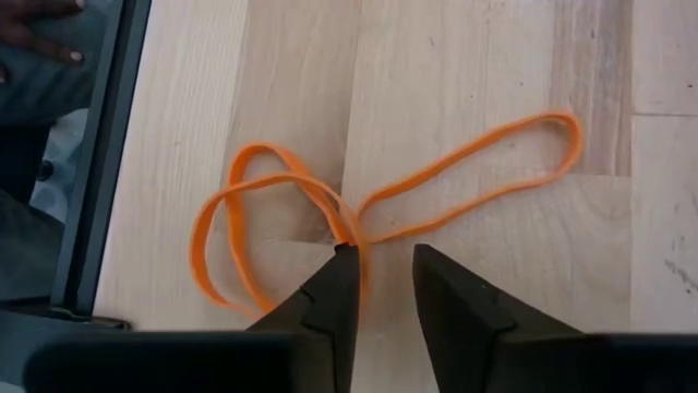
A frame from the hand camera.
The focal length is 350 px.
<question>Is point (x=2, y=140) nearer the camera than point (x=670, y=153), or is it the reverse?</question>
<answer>Point (x=670, y=153)</answer>
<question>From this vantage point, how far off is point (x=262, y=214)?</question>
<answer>13.6 cm</answer>
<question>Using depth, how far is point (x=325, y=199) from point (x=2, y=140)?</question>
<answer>69.1 cm</answer>
